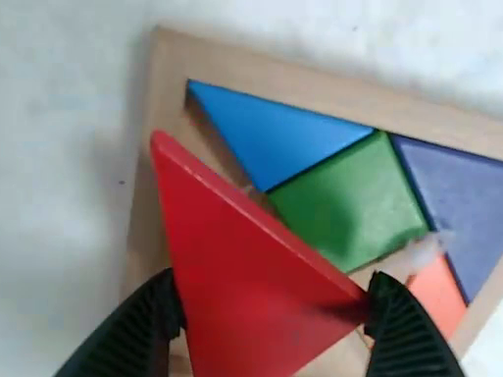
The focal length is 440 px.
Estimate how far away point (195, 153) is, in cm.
12.6
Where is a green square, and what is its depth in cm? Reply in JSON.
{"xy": [353, 208], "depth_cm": 12.8}
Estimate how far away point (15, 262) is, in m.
0.141
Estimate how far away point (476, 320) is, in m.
0.153
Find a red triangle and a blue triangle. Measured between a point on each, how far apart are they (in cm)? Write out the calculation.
Red triangle: at (262, 296), depth ≈ 11.9 cm
Blue triangle: at (276, 139), depth ≈ 11.7 cm
Gap in the image plane ≈ 4.2 cm
Depth gap = 11.9 - 11.7 = 0.2 cm
Straight-line distance = √(gap in the image plane² + depth gap²) = √(4.2² + 0.2²) = 4.2 cm
